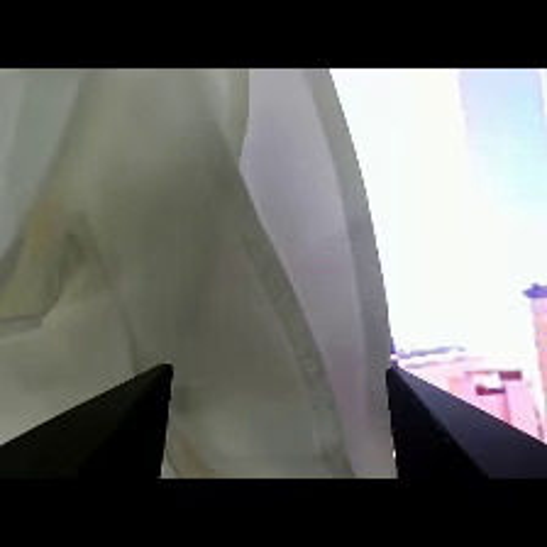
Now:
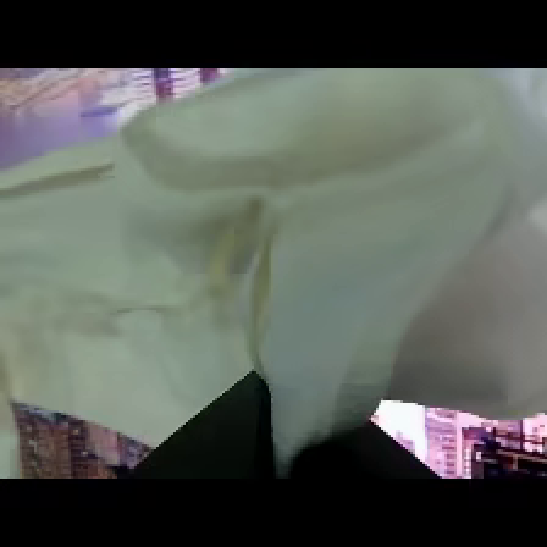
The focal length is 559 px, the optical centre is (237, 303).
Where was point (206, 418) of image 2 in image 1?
on the gripper
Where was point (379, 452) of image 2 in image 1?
on the gripper
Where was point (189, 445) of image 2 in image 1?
on the gripper
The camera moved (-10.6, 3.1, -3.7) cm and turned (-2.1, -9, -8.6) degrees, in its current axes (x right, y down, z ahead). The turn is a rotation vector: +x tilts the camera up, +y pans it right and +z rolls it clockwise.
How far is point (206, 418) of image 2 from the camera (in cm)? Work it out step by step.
In image 1: it moves with the camera, so can't triangulate
Estimated depth ≈ 12.9 cm
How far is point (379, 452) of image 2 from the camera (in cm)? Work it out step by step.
In image 1: it moves with the camera, so can't triangulate
Estimated depth ≈ 11.2 cm
